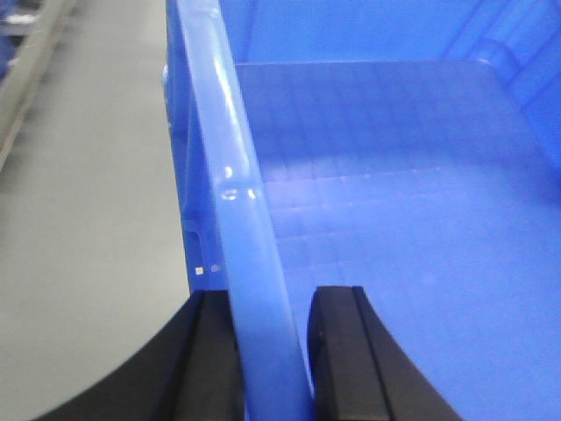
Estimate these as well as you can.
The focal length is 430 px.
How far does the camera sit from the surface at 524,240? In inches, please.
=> 12.9 in.
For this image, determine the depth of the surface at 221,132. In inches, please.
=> 4.1 in.
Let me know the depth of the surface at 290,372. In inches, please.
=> 3.7 in.
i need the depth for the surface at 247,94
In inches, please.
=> 13.8 in.
